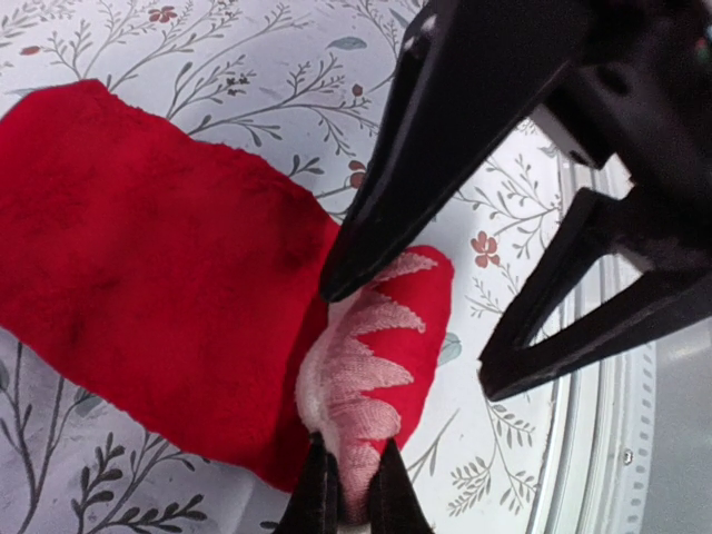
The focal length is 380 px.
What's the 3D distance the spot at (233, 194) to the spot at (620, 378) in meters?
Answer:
0.230
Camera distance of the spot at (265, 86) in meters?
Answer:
0.142
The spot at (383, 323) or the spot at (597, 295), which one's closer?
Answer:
spot at (383, 323)
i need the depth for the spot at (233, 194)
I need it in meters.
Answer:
0.109
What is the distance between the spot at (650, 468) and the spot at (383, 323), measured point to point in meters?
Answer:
0.247
